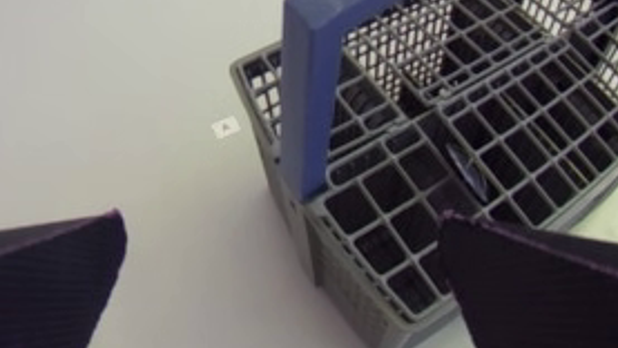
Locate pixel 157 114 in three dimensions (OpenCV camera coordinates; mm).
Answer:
(-116, -44, 372)

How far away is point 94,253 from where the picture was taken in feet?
0.292

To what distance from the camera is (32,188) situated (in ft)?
1.127

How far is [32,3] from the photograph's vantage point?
1.492 feet

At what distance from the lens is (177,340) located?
11.32 inches

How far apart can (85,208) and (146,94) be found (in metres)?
0.105

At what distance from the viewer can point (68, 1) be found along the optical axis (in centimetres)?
45.1

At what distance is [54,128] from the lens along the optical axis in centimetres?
37.1

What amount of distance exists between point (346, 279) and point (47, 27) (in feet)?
1.299

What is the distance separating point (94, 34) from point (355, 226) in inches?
13.49

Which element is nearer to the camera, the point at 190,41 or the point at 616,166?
the point at 616,166

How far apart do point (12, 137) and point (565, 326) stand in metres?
0.417

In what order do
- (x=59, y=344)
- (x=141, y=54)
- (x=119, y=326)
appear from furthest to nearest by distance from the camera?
1. (x=141, y=54)
2. (x=119, y=326)
3. (x=59, y=344)

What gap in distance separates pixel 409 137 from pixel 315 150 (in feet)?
0.177

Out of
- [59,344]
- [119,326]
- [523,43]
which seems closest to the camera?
[59,344]

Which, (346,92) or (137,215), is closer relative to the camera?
(346,92)

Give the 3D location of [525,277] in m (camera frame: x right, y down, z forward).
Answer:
(0.035, 0.018, 0.077)

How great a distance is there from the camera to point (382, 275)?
0.181m

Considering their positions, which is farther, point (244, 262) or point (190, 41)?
point (190, 41)

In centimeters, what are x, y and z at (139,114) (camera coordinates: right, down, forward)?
(-13.1, -4.4, 37.3)

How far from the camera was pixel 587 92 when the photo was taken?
0.703 feet

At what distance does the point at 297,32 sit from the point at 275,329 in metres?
0.204

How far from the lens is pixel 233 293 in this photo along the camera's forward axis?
11.87 inches
